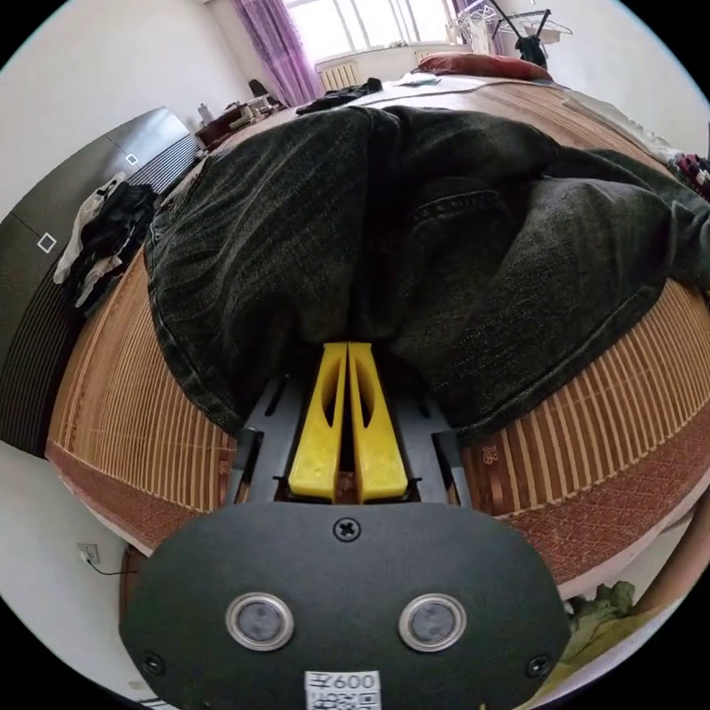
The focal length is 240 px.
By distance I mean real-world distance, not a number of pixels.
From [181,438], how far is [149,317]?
0.274 meters

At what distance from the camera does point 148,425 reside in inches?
8.80

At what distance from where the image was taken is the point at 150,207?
57.4 centimetres

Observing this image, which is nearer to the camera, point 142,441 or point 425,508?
point 425,508

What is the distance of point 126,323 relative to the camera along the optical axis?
356mm

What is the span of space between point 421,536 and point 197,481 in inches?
8.68

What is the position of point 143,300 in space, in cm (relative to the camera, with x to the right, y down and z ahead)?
(-42.5, -10.5, 36.8)

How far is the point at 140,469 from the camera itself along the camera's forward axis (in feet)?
0.657

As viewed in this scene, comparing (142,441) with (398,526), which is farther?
(142,441)

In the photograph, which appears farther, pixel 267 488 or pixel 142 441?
pixel 142 441

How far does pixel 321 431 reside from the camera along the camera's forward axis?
0.078 meters

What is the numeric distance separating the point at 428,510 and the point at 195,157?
236.2 cm

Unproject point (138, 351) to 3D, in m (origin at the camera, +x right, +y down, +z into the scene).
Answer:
(-0.346, -0.002, 0.297)

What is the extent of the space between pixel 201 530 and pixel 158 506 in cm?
25.2

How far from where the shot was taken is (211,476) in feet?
0.579

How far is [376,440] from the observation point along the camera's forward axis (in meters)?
0.076

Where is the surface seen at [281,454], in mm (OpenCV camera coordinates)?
(-22, 30, 69)

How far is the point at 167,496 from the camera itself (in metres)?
0.182

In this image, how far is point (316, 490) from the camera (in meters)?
0.063

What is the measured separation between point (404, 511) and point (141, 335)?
46.1 centimetres

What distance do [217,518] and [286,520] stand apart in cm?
1.8
